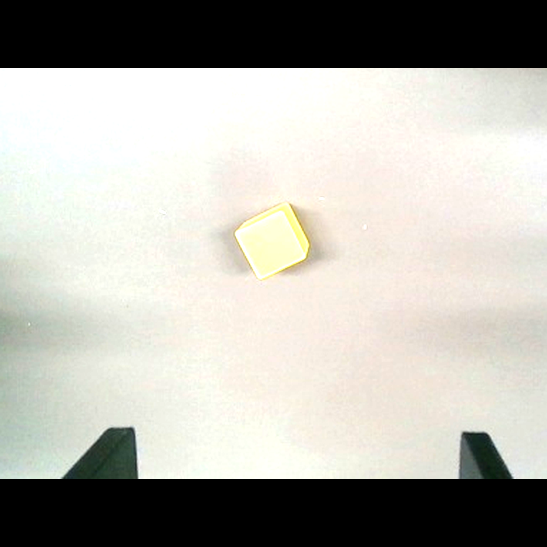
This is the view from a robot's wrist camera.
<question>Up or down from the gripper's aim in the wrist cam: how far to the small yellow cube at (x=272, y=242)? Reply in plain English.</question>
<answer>Around 22 millimetres up, I think.</answer>
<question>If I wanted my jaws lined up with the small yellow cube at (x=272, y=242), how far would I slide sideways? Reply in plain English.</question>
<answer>Looks like 46 millimetres to the left.</answer>
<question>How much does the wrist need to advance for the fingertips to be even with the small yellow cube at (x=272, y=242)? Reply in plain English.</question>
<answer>338 millimetres.</answer>
